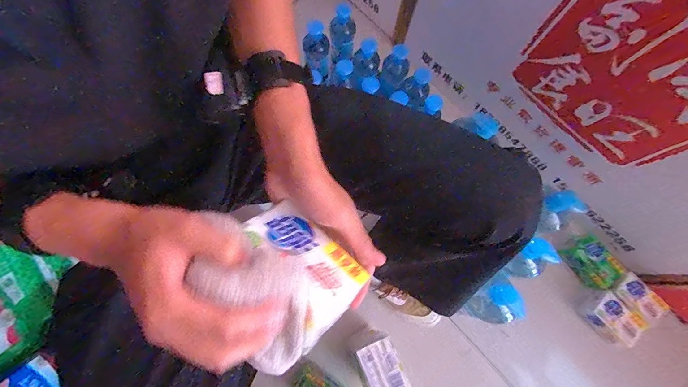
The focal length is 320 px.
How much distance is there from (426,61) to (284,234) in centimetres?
75.4

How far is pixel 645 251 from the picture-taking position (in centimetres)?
73.9

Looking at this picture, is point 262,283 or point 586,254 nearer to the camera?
point 262,283

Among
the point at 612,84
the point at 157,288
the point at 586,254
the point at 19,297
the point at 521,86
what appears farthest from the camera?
the point at 586,254

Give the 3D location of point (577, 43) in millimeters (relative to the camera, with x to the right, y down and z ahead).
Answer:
(407, -262, 557)

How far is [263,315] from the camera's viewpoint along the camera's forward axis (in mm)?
222

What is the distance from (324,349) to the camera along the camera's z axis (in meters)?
0.73

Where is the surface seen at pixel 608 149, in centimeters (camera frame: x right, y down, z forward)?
(52.5, -8.8, 63.6)

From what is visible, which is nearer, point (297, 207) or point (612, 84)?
point (297, 207)

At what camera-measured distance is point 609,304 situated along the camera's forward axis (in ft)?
2.43

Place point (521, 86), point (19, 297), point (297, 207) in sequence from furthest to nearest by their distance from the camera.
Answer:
point (521, 86)
point (19, 297)
point (297, 207)

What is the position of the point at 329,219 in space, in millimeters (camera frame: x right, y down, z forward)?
(-13, 22, 278)

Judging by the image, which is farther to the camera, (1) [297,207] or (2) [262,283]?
(1) [297,207]

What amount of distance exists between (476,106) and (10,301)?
1.00 meters

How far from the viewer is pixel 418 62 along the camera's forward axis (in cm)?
88.0

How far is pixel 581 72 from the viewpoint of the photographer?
1.905 ft

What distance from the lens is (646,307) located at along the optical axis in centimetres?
73.6

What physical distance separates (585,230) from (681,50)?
0.49 metres

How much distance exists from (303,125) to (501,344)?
74.2cm

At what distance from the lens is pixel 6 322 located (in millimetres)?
502

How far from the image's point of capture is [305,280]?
0.24 meters

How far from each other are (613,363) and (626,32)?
73.1 cm
